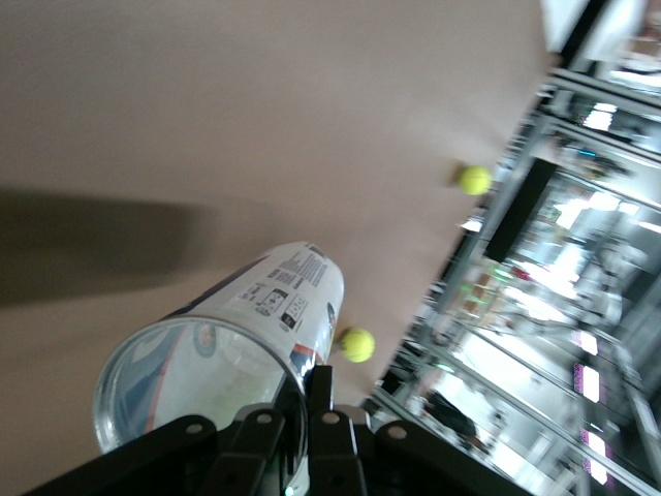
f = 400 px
> What is the Euclidean distance between the can near (258, 320) and the point at (341, 233) (cm)? A rough figure will do.
Roughly 41 cm.
> How distant is the point at (320, 94) from the point at (324, 134) (cm)? A rough figure will do.
Around 5 cm.
> Give me the depth of the can near (258, 320). In cm, please. A rough figure will do.
Depth: 16 cm.
> Order the point at (239, 262) and the point at (201, 111) by distance to the camera: which is closest?
The point at (201, 111) sits closer.
> depth from camera for the point at (324, 134)
In cm, please. A rough figure will do.
About 42 cm from the camera.
> The point at (425, 95) is how far from the camera (cm)? A rough figure will do.
I'd estimate 56 cm.
> Of the two, the point at (341, 233) and the point at (320, 94), which is closest to the camera?
The point at (320, 94), I think.
